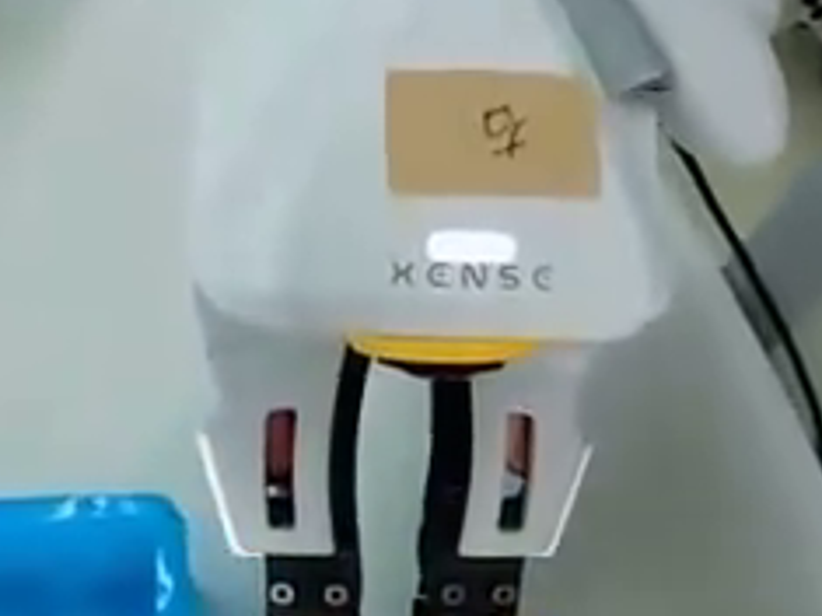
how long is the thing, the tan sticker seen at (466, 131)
roughly 1.0 in

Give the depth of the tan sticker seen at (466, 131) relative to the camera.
roughly 3.2 in

